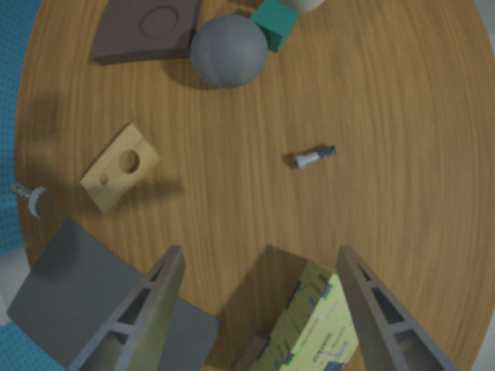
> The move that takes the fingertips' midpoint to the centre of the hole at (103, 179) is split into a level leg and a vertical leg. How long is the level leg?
Roughly 5 in.
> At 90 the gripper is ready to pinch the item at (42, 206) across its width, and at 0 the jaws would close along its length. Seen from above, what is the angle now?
Roughly 16 deg.
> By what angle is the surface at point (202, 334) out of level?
Roughly 37 deg.
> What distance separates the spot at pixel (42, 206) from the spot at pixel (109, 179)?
Roughly 3 in.
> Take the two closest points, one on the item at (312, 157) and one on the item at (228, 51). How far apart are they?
Roughly 3 in.
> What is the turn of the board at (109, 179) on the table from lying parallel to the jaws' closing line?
Roughly 42 deg.
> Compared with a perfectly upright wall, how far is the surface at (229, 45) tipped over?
Roughly 69 deg.
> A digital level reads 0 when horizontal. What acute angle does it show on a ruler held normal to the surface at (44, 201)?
Roughly 0 deg.
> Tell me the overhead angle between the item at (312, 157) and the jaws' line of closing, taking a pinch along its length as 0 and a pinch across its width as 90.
Roughly 20 deg.
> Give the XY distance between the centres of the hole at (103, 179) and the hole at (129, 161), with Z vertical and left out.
Roughly 1 in.
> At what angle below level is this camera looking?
Roughly 86 deg.
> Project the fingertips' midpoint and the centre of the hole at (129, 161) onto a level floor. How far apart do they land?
Roughly 4 in.
